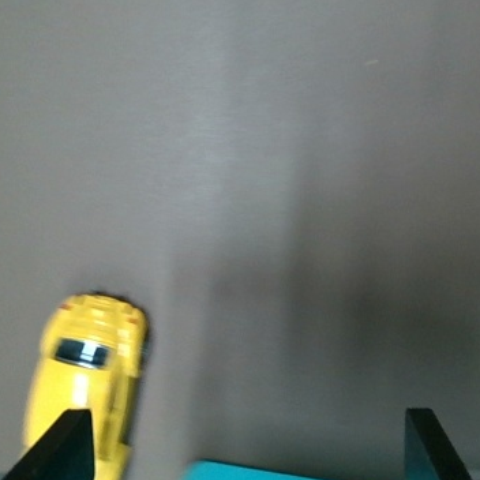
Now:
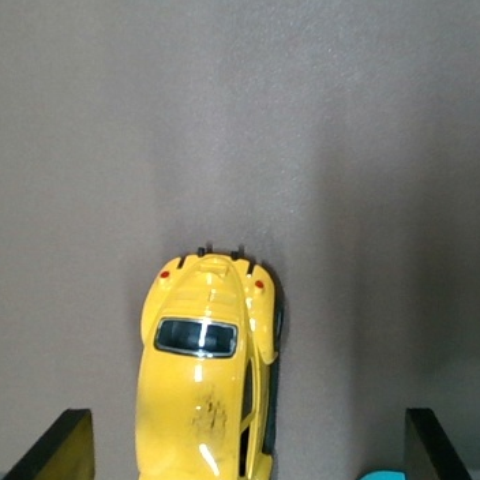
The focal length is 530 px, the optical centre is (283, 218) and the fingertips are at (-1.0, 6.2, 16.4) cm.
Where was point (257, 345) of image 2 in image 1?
[126, 364]
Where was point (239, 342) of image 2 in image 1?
[112, 360]
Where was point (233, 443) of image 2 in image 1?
[101, 430]
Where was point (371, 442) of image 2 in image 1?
[203, 441]
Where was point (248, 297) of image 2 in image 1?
[125, 330]
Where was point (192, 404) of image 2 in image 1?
[74, 396]
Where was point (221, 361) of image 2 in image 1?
[97, 372]
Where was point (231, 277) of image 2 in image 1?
[114, 314]
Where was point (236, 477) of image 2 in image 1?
[100, 455]
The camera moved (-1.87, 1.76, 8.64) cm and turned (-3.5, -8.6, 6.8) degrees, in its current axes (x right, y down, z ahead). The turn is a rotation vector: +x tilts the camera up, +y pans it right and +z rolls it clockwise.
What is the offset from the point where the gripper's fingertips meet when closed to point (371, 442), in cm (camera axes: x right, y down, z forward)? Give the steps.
In image 1: (203, 441)
Lens distortion: small
Corrected for the turn = (203, 441) rotated by (3.5, 8.6, -6.8) degrees = (308, 405)
Disparity in x = 308 - 371 = -63 px
Pixels from centre = 308 - 283 = 25 px
Depth = (focal length * move right - pixels from centre * move ahead) / disparity = (530 * (-1.87) - 25 * 8.64) / (-63) = (-991.1 - 216) / (-63) = -1207.1 / (-63) = 19.2 cm
Right of the camera = (x - centre x) * depth / focal length = (371 - 283) * 19.2 / 530 = 3.2 cm
Down from the camera = (y - centre y) * depth / focal length = (442 - 218) * 19.2 / 530 = 8.1 cm
Offset = (right, down, depth) - fingertips = (3.2, 8.1, 19.2) - (-1.0, 6.2, 16.4) = (4.2, 1.9, 2.8) cm
Between the fingers? no
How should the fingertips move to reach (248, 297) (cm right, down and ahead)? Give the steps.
In image 1: (125, 330)
Lens distortion: small
Corrected for the turn = (125, 330) rotated by (3.5, 8.6, -6.8) degrees = (221, 306)
Disparity in x = 221 - 248 = -27 px
Pixels from centre = 221 - 283 = -62 px
Depth = (focal length * move right - pixels from centre * move ahead) / disparity = (530 * (-1.87) - (-62) * 8.64) / (-27) = (-991.1 - (-535.68)) / (-27) = -455.42 / (-27) = 16.9 cm
Right of the camera = (x - centre x) * depth / focal length = (248 - 283) * 16.9 / 530 = -1.1 cm
Down from the camera = (y - centre y) * depth / focal length = (297 - 218) * 16.9 / 530 = 2.5 cm
Offset = (right, down, depth) - fingertips = (-1.1, 2.5, 16.9) - (-1.0, 6.2, 16.4) = (-0.1, -3.7, 0.5) cm
Between the fingers? no
